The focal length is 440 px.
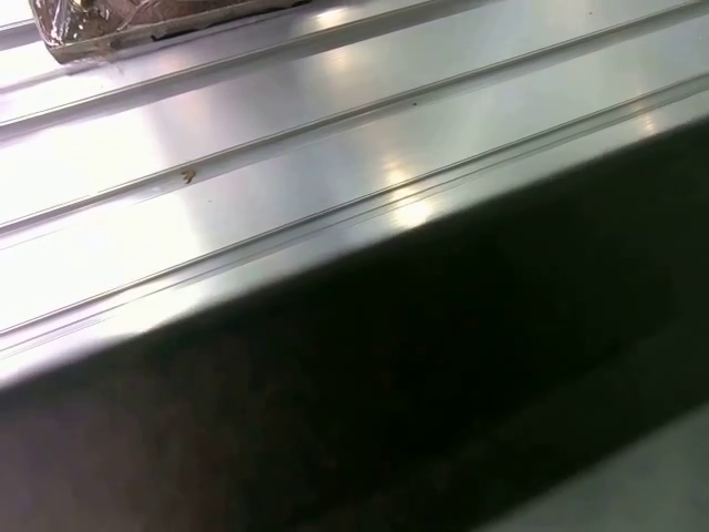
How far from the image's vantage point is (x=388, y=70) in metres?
0.208

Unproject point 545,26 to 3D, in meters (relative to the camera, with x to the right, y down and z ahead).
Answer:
(0.099, -0.127, 0.225)

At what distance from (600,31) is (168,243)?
0.795 feet

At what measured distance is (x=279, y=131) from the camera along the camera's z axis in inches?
7.80

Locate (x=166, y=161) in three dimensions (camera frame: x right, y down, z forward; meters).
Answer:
(-0.081, -0.048, 0.188)

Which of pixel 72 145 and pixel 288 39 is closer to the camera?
pixel 72 145

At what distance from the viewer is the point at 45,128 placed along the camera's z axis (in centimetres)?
18.1

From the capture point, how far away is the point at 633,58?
228 millimetres

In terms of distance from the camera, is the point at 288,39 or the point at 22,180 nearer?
the point at 22,180

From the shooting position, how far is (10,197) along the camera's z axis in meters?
0.175

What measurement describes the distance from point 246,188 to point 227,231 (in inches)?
0.81

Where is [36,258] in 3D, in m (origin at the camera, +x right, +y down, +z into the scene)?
(-0.128, -0.005, 0.174)

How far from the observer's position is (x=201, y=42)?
0.641 ft

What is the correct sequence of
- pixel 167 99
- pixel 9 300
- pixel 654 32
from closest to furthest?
pixel 9 300
pixel 167 99
pixel 654 32

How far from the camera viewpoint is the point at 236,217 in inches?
7.38

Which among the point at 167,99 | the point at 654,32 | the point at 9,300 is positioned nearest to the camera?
the point at 9,300

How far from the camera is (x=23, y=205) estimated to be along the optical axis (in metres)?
0.176

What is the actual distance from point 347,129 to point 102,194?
109 millimetres

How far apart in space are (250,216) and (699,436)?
8.99 inches

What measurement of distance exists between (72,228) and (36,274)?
2.3cm

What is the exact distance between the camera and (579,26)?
228mm

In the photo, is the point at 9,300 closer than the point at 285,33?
Yes

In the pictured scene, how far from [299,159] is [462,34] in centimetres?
10.6
